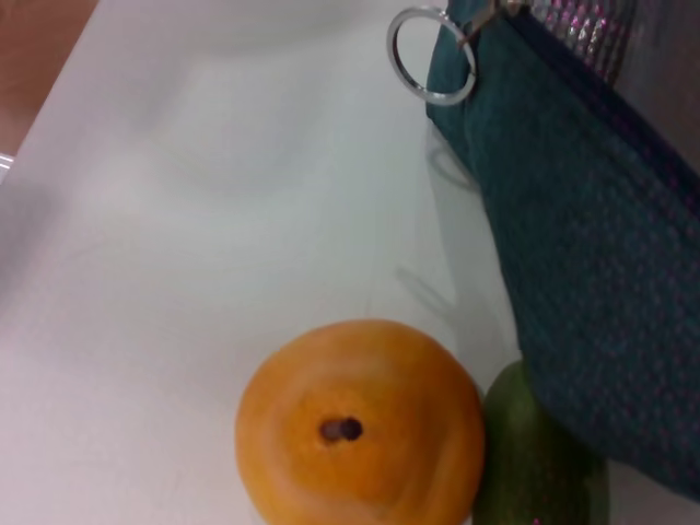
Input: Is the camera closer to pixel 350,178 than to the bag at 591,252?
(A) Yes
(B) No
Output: (B)
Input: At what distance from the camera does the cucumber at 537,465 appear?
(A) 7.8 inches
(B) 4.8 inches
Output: (A)
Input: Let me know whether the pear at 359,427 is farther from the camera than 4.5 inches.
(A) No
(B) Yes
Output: (B)
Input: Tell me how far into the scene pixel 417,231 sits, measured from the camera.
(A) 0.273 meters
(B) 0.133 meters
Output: (A)
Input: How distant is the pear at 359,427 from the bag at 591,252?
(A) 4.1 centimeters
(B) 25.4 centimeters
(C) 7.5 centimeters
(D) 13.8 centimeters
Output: (C)
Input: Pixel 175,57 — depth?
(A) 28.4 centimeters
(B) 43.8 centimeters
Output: (A)
